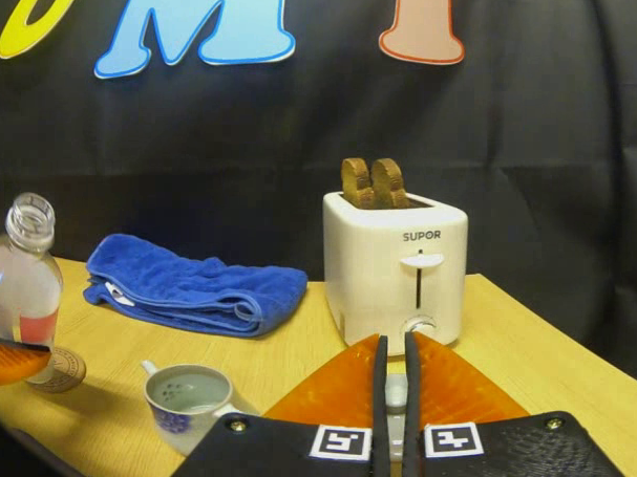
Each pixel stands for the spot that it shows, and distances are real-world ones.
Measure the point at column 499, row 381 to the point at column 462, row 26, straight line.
60.3cm.

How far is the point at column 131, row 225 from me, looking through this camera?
50.7cm.

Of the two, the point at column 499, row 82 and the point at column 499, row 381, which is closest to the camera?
The point at column 499, row 381.

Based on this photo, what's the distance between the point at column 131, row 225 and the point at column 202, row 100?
25.8cm.

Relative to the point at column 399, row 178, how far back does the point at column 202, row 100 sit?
8.9cm.

